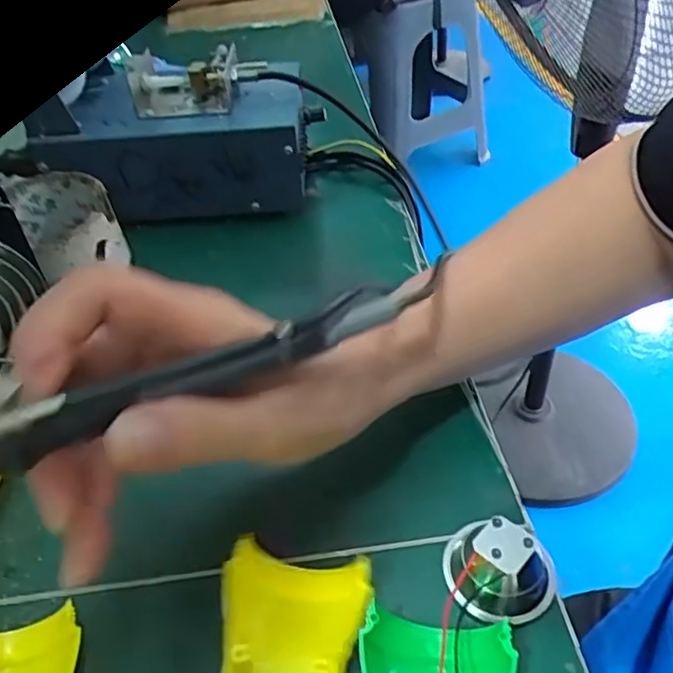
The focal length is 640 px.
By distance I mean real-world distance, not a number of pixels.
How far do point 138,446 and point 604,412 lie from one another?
1.08 meters

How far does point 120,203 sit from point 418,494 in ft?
0.93

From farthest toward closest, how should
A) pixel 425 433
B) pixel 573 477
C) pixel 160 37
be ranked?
pixel 573 477
pixel 160 37
pixel 425 433

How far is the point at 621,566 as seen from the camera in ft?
3.60

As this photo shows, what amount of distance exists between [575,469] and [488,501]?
89.2 centimetres

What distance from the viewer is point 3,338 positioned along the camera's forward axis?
12.10 inches

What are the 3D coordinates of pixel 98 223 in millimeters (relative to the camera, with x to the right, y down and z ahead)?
(-137, -65, 367)

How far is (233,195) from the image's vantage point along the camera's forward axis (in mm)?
437

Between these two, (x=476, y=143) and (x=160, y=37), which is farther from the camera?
(x=476, y=143)

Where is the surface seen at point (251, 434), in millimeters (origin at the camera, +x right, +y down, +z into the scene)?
(-28, 32, 211)

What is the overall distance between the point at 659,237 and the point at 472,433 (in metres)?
0.13

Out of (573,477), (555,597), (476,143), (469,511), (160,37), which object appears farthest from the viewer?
(476,143)

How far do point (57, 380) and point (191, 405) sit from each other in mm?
40

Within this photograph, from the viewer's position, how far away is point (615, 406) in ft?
3.72

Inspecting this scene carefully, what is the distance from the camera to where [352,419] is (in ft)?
0.83

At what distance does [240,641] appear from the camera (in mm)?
225

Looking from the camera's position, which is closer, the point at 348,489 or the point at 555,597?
the point at 555,597

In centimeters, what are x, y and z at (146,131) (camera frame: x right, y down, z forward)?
(-12.1, -13.0, 40.6)

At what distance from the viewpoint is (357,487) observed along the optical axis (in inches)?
11.77

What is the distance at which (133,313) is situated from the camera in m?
0.20

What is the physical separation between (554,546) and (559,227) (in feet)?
2.96

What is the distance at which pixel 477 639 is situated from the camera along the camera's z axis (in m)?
0.23

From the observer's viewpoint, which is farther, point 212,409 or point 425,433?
point 425,433
